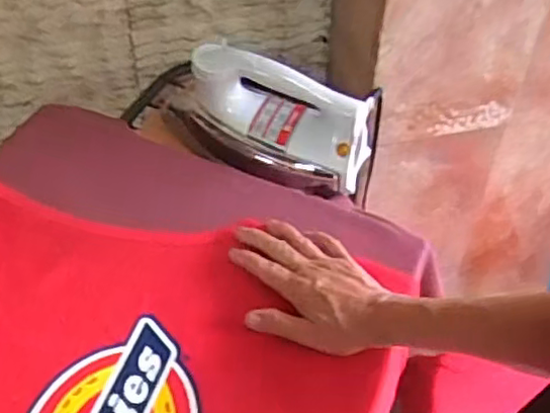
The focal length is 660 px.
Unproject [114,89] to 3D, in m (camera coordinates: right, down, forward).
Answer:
(-0.216, -0.157, 0.882)

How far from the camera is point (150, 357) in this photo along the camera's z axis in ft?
1.84

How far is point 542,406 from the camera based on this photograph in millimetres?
338

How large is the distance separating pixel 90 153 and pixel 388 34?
0.37 meters

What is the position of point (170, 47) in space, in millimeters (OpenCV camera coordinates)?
(-136, -207, 853)

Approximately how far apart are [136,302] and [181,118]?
0.906 feet

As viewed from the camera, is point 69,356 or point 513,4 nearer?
point 69,356

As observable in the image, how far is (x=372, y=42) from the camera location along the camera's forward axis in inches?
33.94

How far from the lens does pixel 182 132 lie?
765 mm

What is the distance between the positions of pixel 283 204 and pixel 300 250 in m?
0.10

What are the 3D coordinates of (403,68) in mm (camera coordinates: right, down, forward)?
(149, -160, 775)

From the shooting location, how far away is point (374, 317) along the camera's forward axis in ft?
1.85

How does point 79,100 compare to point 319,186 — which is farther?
point 79,100

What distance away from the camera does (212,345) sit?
574 mm

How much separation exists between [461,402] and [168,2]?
67.1cm

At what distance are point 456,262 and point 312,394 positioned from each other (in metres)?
0.62

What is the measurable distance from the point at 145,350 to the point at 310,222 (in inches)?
9.17

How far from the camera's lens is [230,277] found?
0.61 meters

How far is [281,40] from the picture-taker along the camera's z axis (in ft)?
2.97

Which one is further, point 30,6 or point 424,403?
point 424,403

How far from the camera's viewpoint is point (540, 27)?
2.631 ft

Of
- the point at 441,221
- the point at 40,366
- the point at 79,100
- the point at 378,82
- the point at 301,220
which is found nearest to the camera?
the point at 40,366

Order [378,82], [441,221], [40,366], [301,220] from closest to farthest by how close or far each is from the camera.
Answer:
[40,366]
[301,220]
[378,82]
[441,221]
